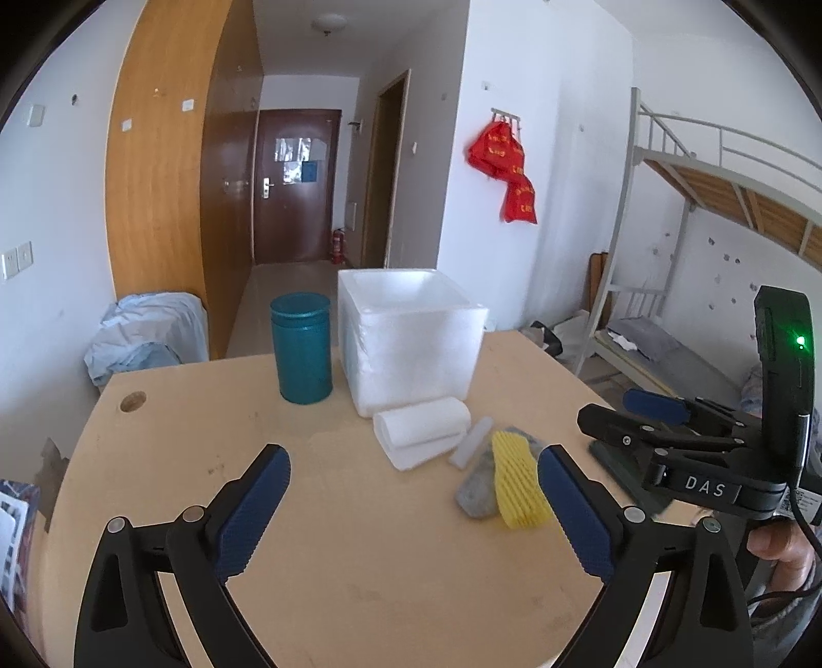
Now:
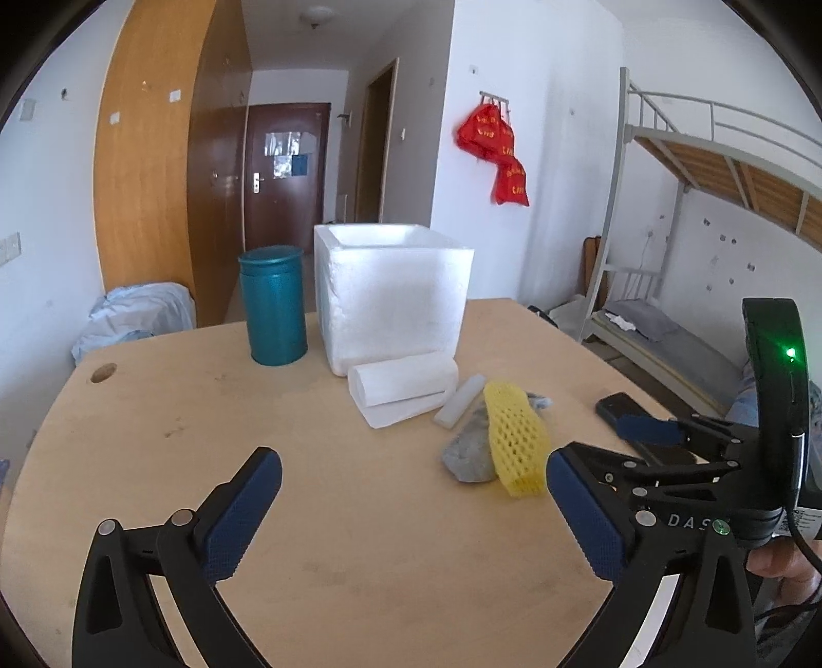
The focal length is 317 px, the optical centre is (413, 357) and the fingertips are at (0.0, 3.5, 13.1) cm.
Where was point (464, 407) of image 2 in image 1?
[474, 448]
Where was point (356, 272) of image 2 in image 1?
[383, 332]
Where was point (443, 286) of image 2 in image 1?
[459, 342]
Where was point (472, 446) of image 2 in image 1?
[480, 486]
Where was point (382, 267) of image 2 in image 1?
[406, 326]
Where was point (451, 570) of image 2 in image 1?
[462, 589]
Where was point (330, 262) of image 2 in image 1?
[360, 324]
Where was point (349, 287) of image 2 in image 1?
[377, 345]
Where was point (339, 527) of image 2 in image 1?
[370, 554]
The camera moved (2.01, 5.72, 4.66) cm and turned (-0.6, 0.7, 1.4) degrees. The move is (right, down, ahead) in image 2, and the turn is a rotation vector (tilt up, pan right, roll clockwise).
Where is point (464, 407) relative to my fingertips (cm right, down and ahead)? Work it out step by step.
Match in image 1: (474, 448)
Lens distortion: too large to triangulate
Depth by eye ≈ 34.9 cm
Right of the camera = (x − centre x) × depth ÷ focal length = (464 − 413) × 34.9 ÷ 317 = 5.6 cm
Down from the camera = (y − centre y) × depth ÷ focal length = (407 − 357) × 34.9 ÷ 317 = 5.5 cm
From the fingertips = (right, down, depth) − fingertips = (5.6, 5.5, 34.9) − (0.0, 3.5, 13.1) = (5.6, 2.0, 21.8) cm
If I closed now, would that point be between the fingertips? no
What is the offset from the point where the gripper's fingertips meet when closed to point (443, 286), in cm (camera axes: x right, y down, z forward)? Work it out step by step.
Match in image 1: (459, 342)
Lens distortion: small
Corrected for the turn = (459, 342) rotated by (0.6, -0.7, -1.4) degrees = (455, 338)
Shift in y = 338 − 286 = 52 px
Pixels from centre = 338 − 357 = -19 px
Depth = (focal length × move down − pixels from centre × move ahead) ÷ shift = (317 × 5.72 − (-19) × 4.66) ÷ 52 = (1813.24 − (-88.54)) ÷ 52 = 1901.78 ÷ 52 = 36.6 cm
Right of the camera = (x − centre x) × depth ÷ focal length = (443 − 413) × 36.6 ÷ 317 = 3.5 cm
Down from the camera = (y − centre y) × depth ÷ focal length = (286 − 357) × 36.6 ÷ 317 = -8.2 cm
From the fingertips = (right, down, depth) − fingertips = (3.5, -8.2, 36.6) − (0.0, 3.5, 13.1) = (3.5, -11.7, 23.5) cm
If I closed now, would that point be between the fingertips? no
